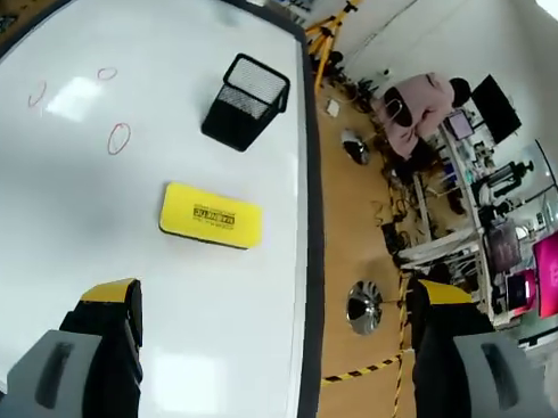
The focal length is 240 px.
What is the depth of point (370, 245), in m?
1.604
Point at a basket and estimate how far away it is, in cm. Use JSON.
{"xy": [252, 96], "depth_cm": 24.3}
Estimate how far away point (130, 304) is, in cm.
6.9
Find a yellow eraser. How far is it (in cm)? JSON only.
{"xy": [196, 214], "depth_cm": 23.4}
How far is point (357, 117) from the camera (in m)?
2.323
